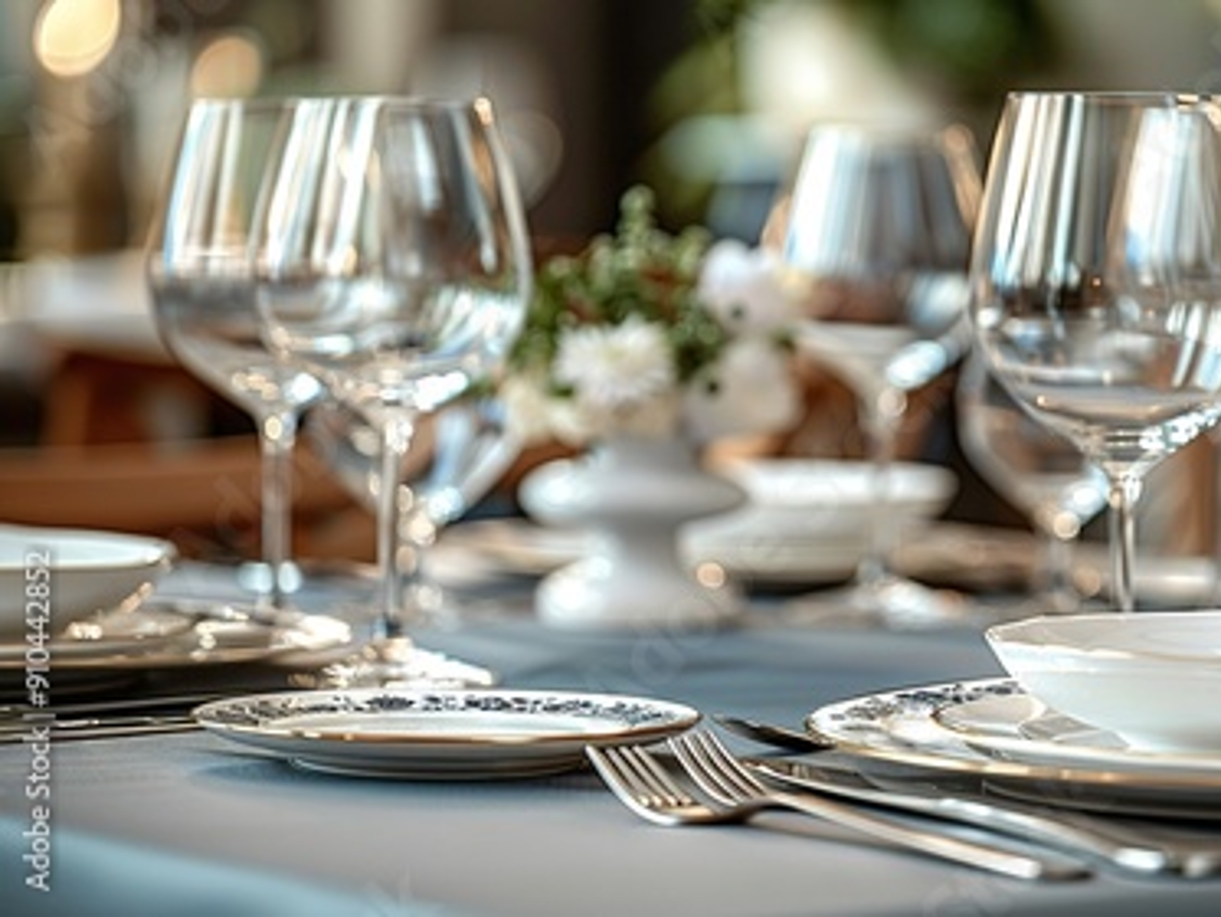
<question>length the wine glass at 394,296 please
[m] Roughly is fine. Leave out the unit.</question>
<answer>0.2</answer>
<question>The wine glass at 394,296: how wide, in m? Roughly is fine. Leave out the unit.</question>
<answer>0.1</answer>
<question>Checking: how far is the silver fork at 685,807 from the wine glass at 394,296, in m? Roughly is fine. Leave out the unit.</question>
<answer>0.4</answer>
